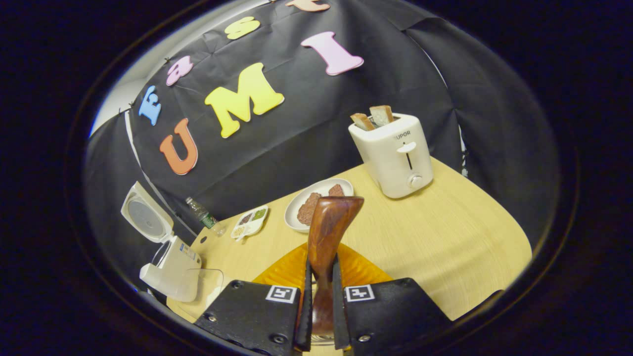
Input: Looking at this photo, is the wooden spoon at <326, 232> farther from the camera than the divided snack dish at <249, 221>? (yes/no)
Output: No
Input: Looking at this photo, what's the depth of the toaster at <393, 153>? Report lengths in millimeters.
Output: 262 mm
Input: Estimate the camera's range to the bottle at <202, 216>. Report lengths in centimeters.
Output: 52 cm
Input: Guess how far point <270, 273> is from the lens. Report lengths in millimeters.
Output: 86 mm
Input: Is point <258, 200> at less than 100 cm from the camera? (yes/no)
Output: Yes
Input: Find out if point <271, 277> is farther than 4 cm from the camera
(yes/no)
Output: Yes
